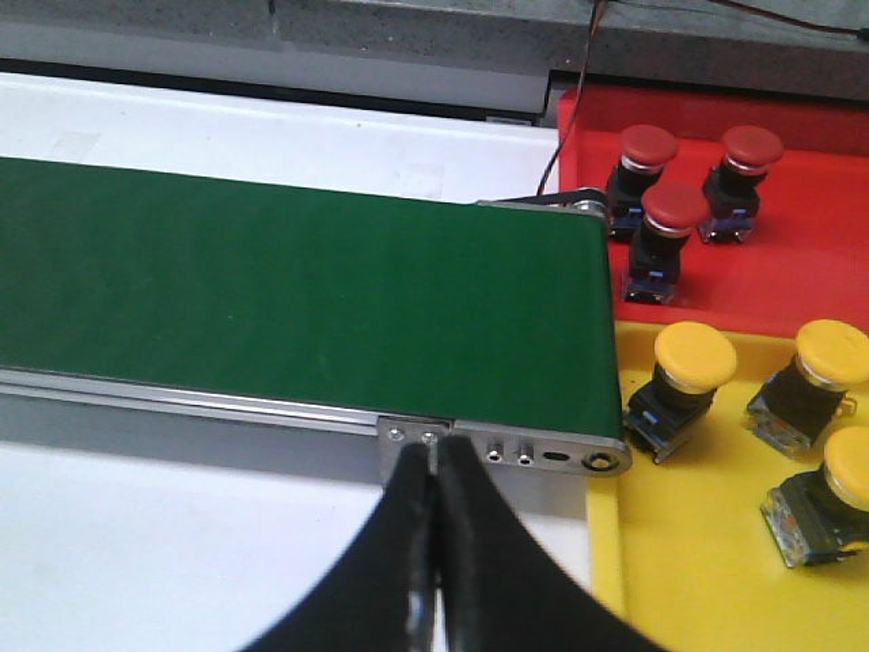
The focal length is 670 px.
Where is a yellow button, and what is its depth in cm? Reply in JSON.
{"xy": [693, 352], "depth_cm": 31.5}
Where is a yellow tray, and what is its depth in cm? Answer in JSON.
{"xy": [686, 560], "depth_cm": 32.8}
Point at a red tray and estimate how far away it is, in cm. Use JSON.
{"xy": [801, 270], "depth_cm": 46.0}
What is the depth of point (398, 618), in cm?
6.5
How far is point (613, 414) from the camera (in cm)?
30.0
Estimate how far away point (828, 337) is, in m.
0.324
